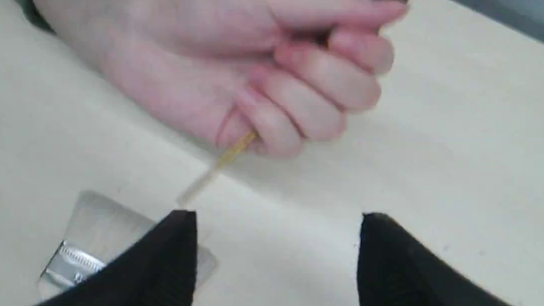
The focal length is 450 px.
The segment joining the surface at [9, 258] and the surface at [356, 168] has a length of 25.8 centimetres.
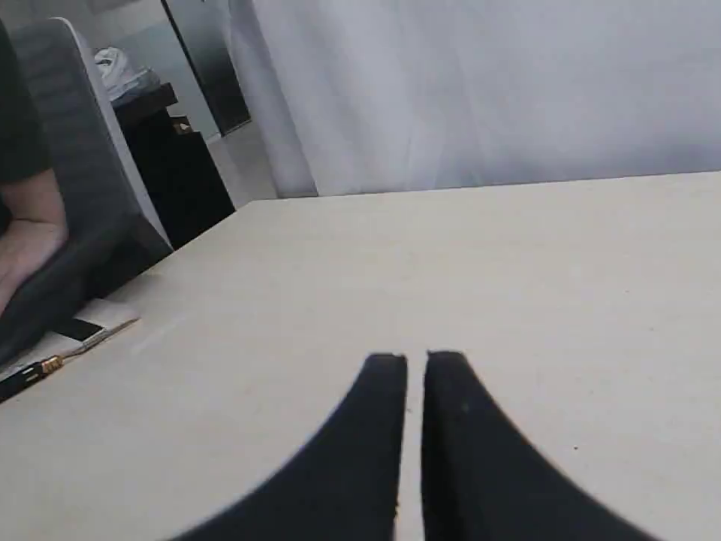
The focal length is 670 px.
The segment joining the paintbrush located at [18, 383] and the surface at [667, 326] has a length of 63.3 centimetres.
